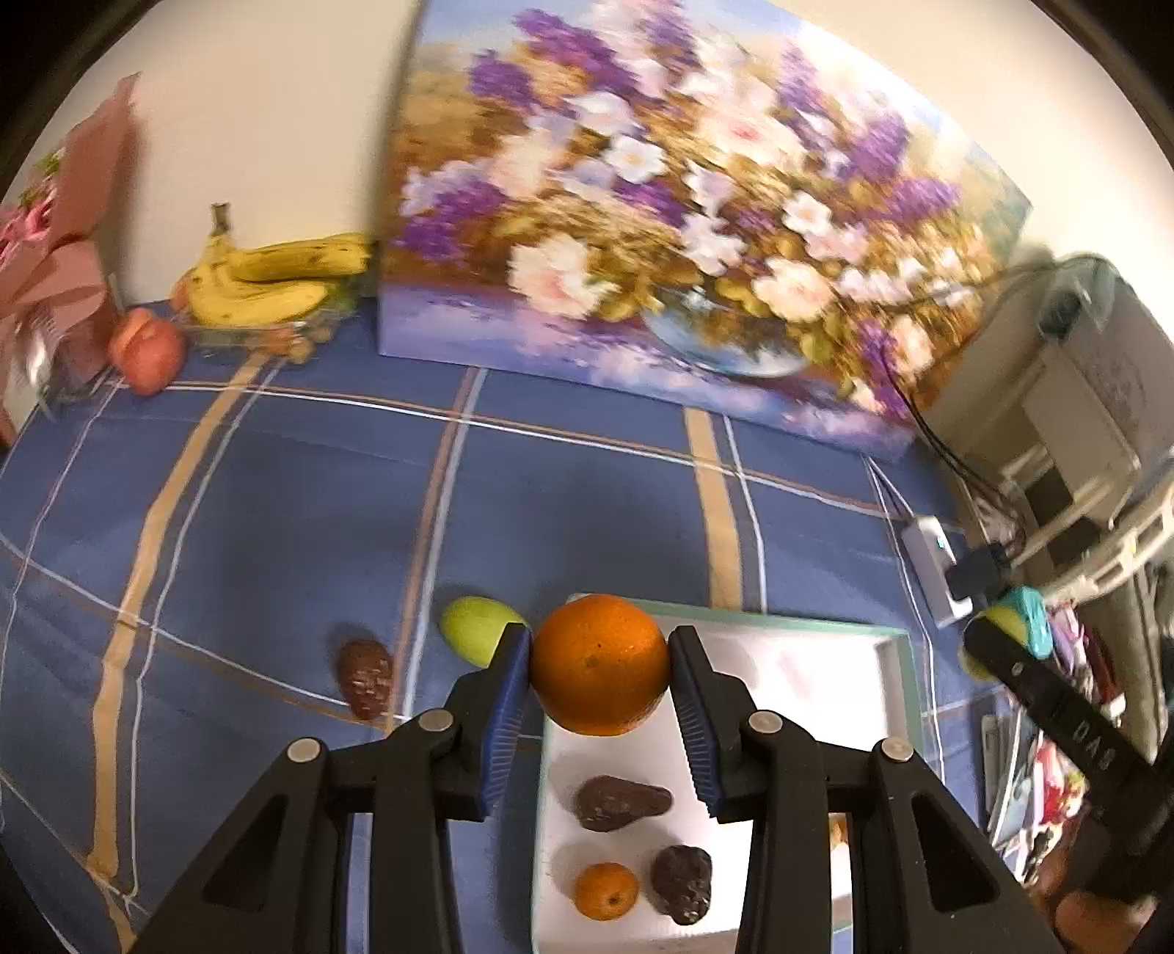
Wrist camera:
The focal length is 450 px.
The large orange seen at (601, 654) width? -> about 3.5 centimetres
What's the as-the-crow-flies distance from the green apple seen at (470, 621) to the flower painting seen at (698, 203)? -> about 33.3 centimetres
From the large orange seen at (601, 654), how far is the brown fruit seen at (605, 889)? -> about 16.8 centimetres
